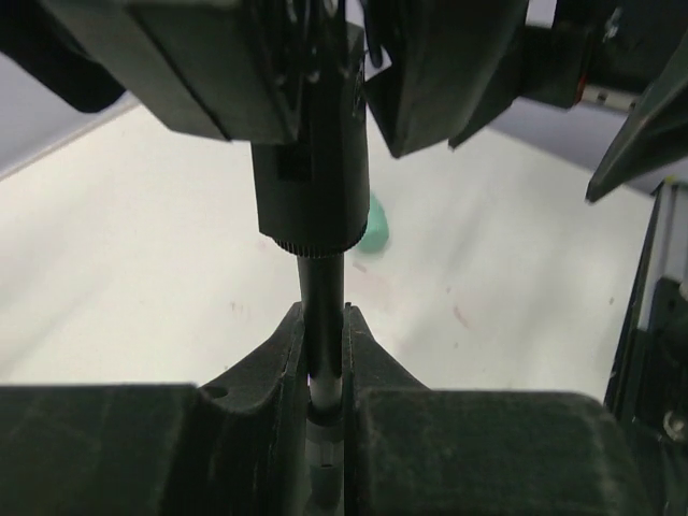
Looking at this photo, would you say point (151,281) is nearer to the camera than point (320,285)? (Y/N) N.
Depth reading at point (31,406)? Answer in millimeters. 33 millimetres.
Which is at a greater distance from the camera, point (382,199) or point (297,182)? Point (382,199).
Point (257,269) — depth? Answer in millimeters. 470 millimetres.
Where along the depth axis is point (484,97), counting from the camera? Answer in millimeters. 268 millimetres.
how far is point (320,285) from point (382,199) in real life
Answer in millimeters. 466 millimetres.
